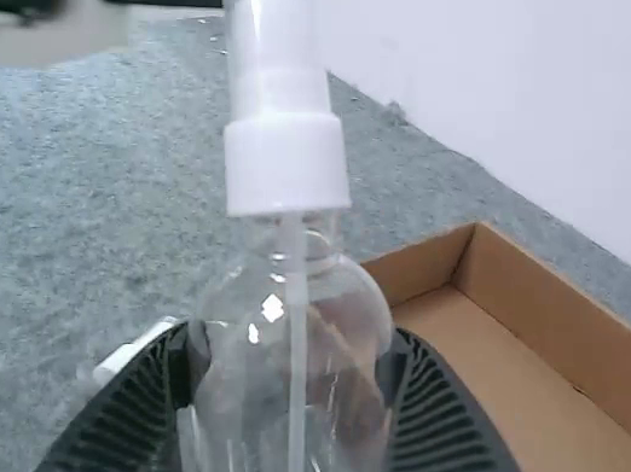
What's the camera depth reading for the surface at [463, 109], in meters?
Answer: 0.543 meters
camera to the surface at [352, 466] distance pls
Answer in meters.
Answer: 0.107 meters
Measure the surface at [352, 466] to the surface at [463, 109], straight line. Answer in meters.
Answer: 0.489 meters
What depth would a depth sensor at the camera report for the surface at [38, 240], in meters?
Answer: 0.313 meters
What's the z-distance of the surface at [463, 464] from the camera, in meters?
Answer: 0.085 meters
